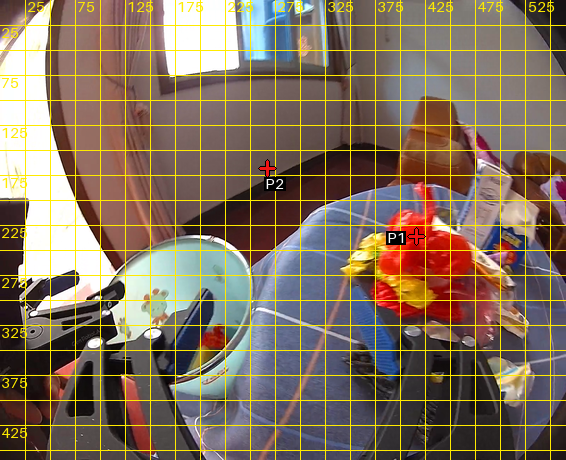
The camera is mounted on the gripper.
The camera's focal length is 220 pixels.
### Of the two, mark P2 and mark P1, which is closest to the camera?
I'd say mark P1.

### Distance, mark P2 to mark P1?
Close to 154.4 cm.

